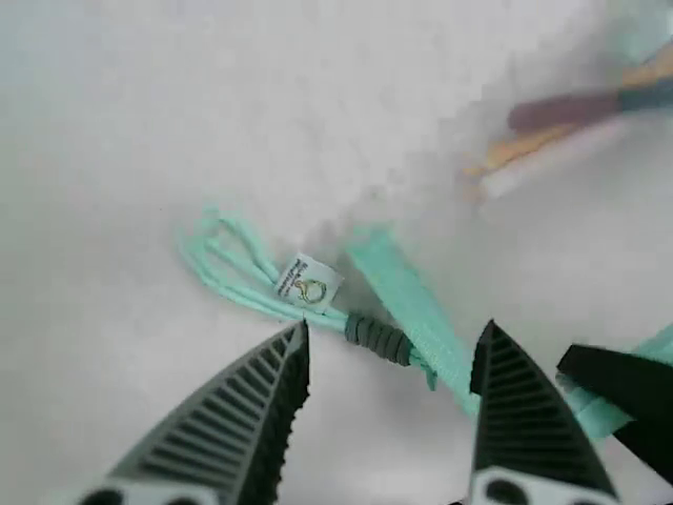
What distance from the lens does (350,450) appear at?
10.79 inches

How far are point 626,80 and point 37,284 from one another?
12.54 inches

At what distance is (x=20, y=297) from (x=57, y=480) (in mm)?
114

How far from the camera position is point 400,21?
229 mm

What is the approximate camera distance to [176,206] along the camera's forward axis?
0.25m

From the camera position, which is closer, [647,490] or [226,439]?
[226,439]

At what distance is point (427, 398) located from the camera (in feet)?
0.87

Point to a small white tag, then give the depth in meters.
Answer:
[307,282], 0.251 meters

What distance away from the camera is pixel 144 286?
0.841ft

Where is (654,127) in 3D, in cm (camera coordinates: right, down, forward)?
(15.6, -6.2, 23.4)

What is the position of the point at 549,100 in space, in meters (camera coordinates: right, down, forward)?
(0.103, -0.074, 0.232)

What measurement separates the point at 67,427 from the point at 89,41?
21.2 cm

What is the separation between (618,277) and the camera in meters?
0.25

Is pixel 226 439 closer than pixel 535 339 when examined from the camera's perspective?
Yes

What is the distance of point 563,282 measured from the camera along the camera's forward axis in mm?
250

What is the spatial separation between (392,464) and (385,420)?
0.094 ft

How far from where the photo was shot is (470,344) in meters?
0.26
